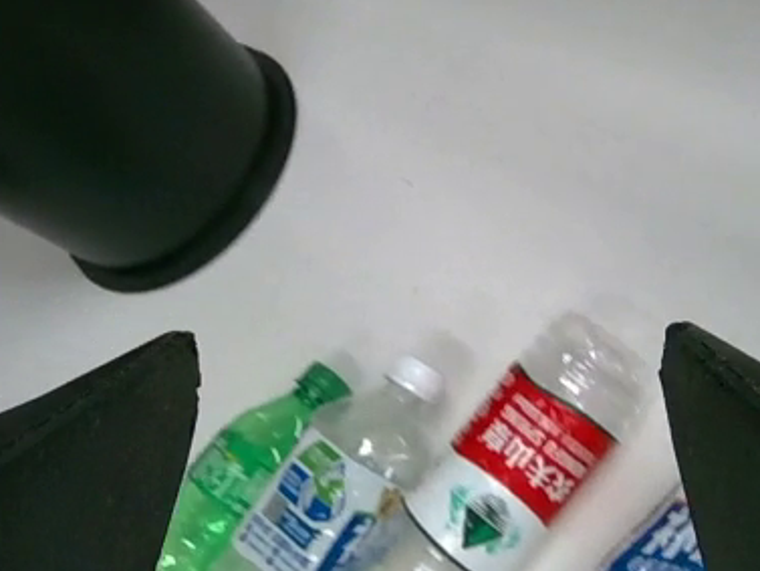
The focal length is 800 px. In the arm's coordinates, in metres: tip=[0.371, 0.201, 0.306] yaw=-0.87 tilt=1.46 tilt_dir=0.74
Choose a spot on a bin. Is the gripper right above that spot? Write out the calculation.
Bin: pixel (31, 77)
Spot straight below the gripper: (658, 561)
Error right in the image ≈ -0.290 m
Error up in the image ≈ 0.261 m
Image right, in the arm's axes = (cos(yaw), sin(yaw)) = (cos(-0.87), sin(-0.87)) = (0.645, -0.764)
Image up, in the arm's axes = (-sin(yaw), cos(yaw)) = (0.764, 0.645)
Move = error right × image right + error up × image up = -0.290 × (0.645, -0.764) + 0.261 × (0.764, 0.645) = (0.012, 0.390) m
Target = tip + move = (0.371, 0.201) + (0.012, 0.390) = (0.383, 0.591) m
Distance to move = √(0.012² + 0.390²) = 0.390 m
Lined up (within 0.02 m)? 0.390 ≥ 0.02, so no
